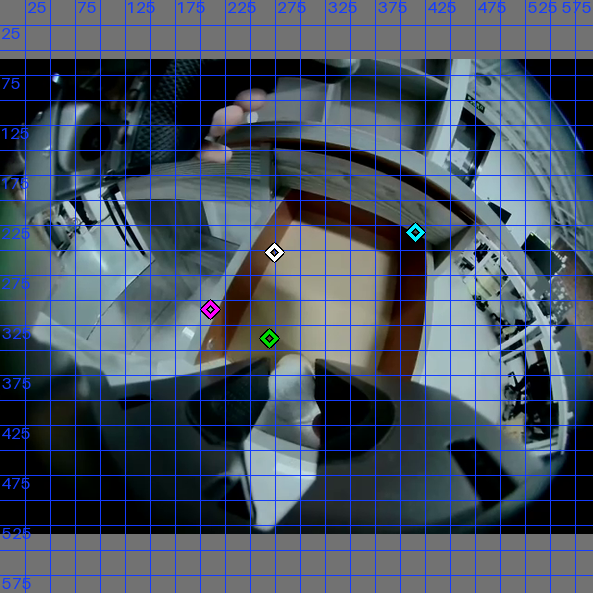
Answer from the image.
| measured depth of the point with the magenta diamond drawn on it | 11.0 centimeters |
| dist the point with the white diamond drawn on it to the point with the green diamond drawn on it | 11.5 centimeters |
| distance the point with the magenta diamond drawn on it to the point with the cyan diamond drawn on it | 22.8 centimeters |
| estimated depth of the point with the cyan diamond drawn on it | 12.3 centimeters |
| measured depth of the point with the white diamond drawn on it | 18.9 centimeters |
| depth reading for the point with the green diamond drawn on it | 15.8 centimeters |
